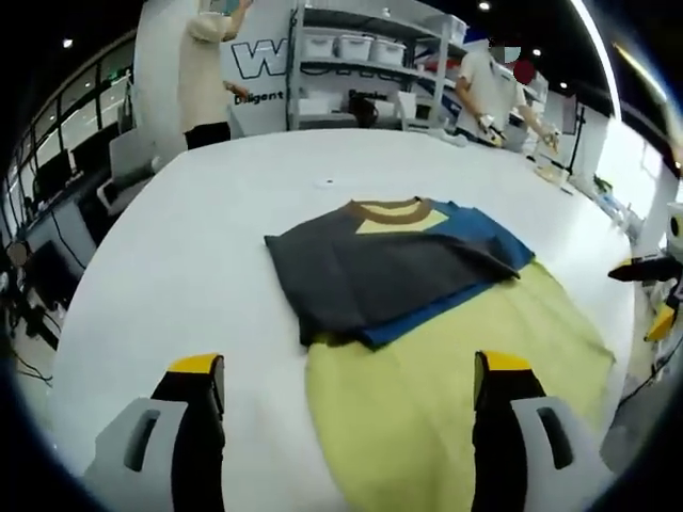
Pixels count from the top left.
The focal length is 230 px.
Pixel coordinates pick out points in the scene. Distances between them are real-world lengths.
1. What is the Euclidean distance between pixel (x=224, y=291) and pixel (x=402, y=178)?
~0.397m
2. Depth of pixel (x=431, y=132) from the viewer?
~0.991m
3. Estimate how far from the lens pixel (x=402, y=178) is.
~0.447m
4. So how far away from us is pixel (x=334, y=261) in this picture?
~0.233m
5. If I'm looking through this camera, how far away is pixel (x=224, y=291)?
~0.202m
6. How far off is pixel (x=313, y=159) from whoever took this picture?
~0.514m
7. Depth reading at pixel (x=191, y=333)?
~0.162m
